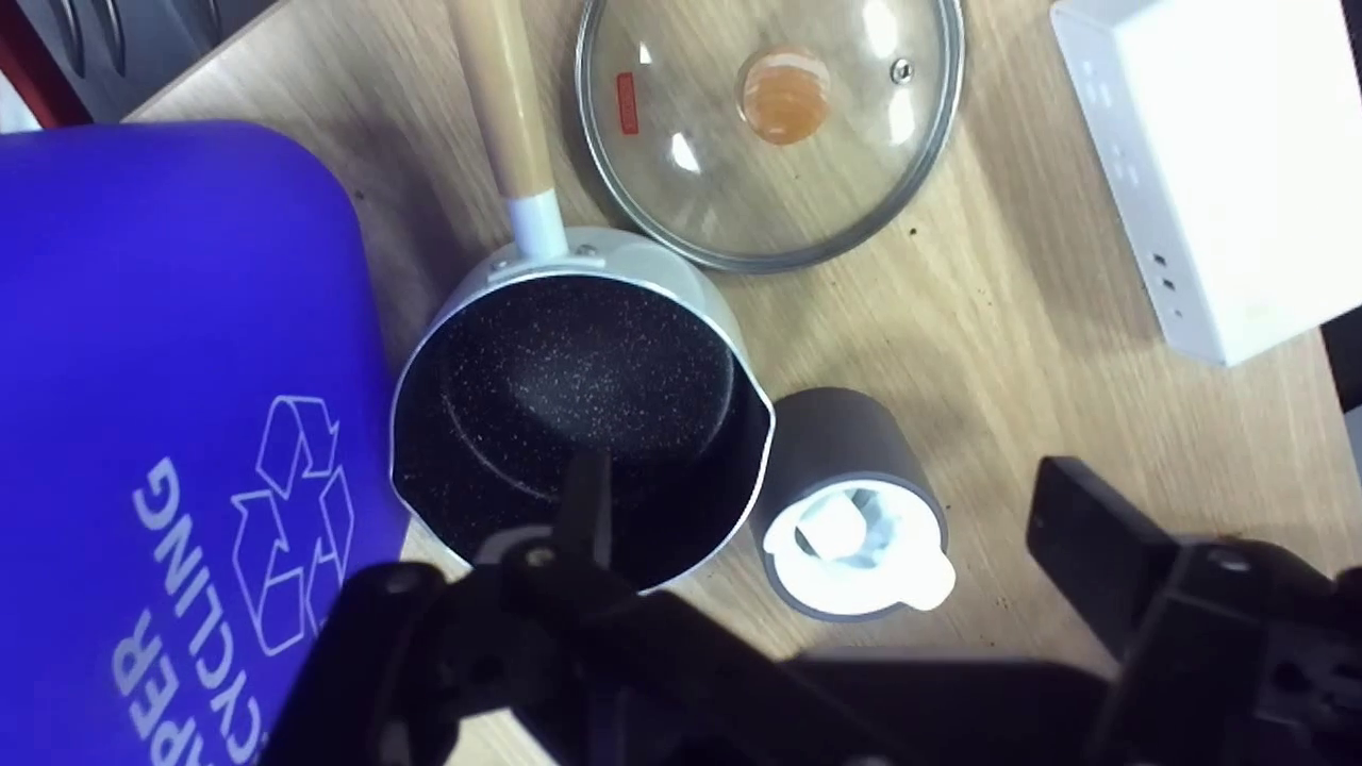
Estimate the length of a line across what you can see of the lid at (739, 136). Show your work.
True span ≈ 16.8 cm
Edges: (587, 136), (946, 136)
Span in pixels = 946 − 587 = 359 px
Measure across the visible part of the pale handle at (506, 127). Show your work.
True span ≈ 2.3 cm
Edges: (482, 132), (543, 121)
Span in pixels = √((543 − 482)² + (132 − 121)²) = 62 px
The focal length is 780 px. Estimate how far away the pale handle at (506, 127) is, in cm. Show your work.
Distance from the camera = focal length × true span ÷ span in pixels = 780 × 2.3 ÷ 62 = 28.9 cm
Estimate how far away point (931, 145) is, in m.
0.371
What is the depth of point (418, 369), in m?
0.359
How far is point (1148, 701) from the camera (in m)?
0.079
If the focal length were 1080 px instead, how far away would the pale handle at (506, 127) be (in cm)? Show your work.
Distance from the camera = focal length × true span ÷ span in pixels = 1080 × 2.3 ÷ 62 = 40.1 cm
